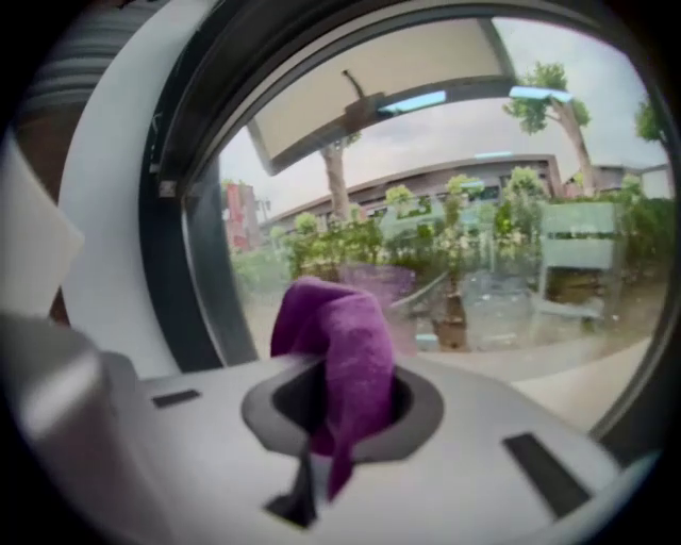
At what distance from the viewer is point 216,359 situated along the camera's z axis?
365 millimetres

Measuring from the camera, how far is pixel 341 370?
7.2 centimetres

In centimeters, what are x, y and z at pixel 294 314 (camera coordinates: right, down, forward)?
(-3.4, 3.2, 10.8)

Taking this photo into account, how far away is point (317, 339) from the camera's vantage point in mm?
93

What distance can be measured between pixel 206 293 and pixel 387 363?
1.596 feet

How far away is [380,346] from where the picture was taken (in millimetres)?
75

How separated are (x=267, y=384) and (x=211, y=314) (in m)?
0.462

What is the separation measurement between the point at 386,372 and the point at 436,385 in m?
0.025

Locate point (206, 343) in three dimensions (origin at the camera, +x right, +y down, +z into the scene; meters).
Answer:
(-0.384, 0.210, 0.350)

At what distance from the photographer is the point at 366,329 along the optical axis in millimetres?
80

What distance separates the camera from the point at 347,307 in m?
0.092

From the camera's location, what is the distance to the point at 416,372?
0.067 meters

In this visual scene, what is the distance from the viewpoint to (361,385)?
0.219 ft

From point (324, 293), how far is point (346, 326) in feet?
0.104

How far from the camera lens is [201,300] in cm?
34.7

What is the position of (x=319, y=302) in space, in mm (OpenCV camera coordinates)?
(-16, 23, 106)
